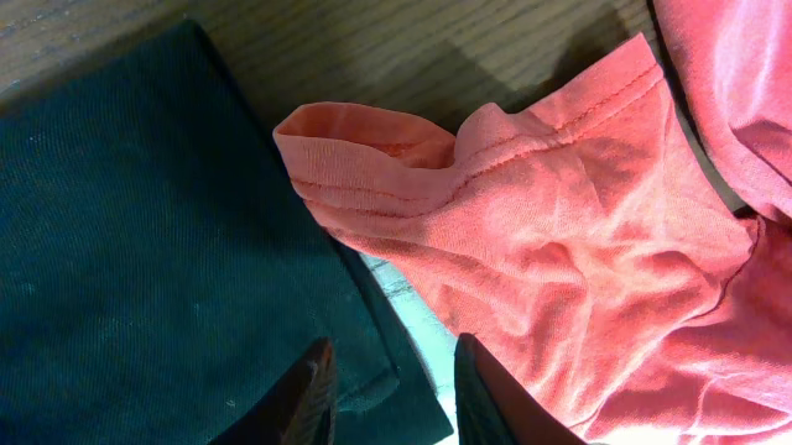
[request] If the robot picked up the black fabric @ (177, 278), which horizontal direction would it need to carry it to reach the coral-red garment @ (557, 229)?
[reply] Right.
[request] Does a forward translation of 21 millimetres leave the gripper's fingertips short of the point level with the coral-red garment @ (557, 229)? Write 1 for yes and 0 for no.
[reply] 1
